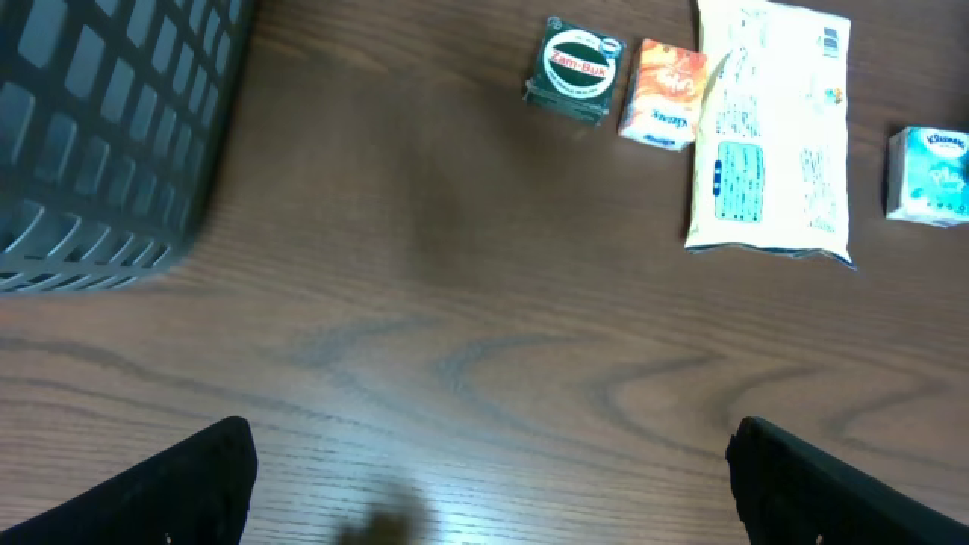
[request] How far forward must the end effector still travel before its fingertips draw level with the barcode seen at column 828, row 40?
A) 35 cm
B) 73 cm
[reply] A) 35 cm
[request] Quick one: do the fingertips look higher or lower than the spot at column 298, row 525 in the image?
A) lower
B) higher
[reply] B) higher
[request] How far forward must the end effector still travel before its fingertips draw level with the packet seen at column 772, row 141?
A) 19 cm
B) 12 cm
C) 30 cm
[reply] C) 30 cm
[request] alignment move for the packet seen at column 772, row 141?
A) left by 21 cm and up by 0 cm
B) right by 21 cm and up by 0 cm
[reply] B) right by 21 cm and up by 0 cm
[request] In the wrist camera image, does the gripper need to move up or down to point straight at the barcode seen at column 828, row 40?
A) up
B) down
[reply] A) up
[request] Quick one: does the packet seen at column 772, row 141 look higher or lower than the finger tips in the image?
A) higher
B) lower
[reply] A) higher
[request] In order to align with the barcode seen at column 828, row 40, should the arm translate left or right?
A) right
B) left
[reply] A) right
